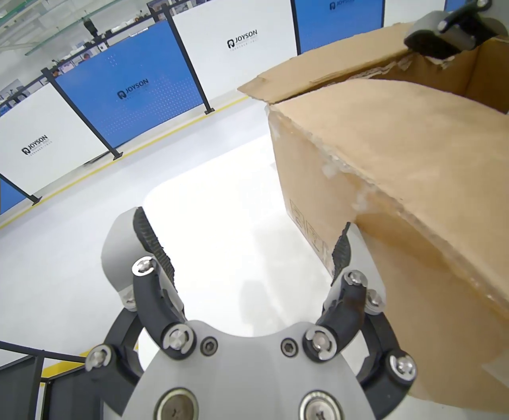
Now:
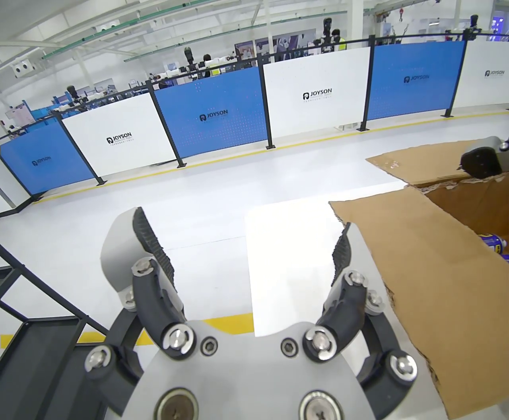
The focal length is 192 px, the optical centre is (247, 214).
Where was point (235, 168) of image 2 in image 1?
[176, 143]
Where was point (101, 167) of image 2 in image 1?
[29, 184]
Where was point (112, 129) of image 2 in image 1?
[24, 137]
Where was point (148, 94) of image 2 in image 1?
[49, 84]
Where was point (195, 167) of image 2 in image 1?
[133, 154]
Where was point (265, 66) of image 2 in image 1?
[174, 17]
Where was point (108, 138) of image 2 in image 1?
[23, 149]
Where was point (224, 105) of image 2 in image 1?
[142, 74]
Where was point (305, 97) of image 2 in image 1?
[230, 45]
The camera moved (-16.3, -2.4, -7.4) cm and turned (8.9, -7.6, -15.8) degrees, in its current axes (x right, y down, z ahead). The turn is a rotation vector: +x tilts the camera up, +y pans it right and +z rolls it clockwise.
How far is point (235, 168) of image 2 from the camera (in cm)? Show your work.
In image 1: (176, 143)
Lens distortion: small
Without the rotation = (176, 143) rotated by (-8.9, 7.6, 15.8) degrees = (222, 165)
Shift in x = 222 - 235 = -13 px
Pixels from centre = 222 - 247 = -25 px
Depth = (focal length · move right - pixels from centre · move ahead) / shift = (192 · (-16.3) - (-25) · (-7.4)) / (-13) = (-3129.6 - 185) / (-13) = -3314.6 / (-13) = 255.0 cm
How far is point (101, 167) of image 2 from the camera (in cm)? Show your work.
In image 1: (29, 184)
Lens distortion: too large to triangulate
Depth ≈ 288.1 cm
